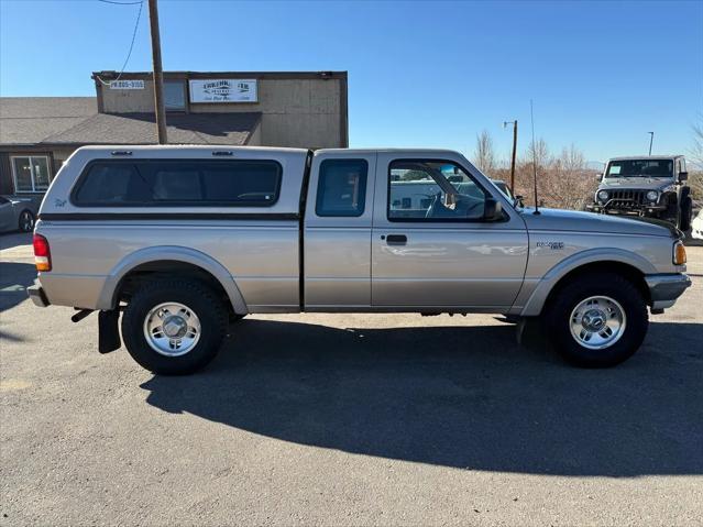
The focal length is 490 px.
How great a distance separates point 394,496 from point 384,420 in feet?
2.79

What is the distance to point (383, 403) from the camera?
3.82m

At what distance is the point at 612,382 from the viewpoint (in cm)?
419

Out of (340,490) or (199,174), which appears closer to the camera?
(340,490)

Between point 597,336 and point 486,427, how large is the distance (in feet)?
5.75

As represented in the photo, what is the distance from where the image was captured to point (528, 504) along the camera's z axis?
8.62ft

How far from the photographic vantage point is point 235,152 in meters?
4.30

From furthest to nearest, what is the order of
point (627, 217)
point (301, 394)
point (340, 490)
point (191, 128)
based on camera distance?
point (191, 128)
point (627, 217)
point (301, 394)
point (340, 490)

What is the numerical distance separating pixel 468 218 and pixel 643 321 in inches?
71.5

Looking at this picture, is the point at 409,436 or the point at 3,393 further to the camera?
the point at 3,393

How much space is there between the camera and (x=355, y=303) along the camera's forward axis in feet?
14.6

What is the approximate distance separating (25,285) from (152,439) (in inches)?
252

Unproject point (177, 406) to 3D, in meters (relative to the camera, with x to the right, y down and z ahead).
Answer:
(-1.35, 1.11, 3.83)

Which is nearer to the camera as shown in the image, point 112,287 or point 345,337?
point 112,287

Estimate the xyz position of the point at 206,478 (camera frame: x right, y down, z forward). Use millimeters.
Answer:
(-852, 1259, 2898)

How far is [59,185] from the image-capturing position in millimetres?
4222

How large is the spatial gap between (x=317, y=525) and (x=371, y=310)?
2232 mm

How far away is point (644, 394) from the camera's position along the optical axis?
13.0ft

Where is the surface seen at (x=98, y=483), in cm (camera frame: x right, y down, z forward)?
(-146, 127, 285)

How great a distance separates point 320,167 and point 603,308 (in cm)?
285

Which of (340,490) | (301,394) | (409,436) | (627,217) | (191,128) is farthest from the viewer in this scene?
(191,128)

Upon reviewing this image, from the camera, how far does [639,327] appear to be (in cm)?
439

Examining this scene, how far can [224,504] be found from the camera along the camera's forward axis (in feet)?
8.72
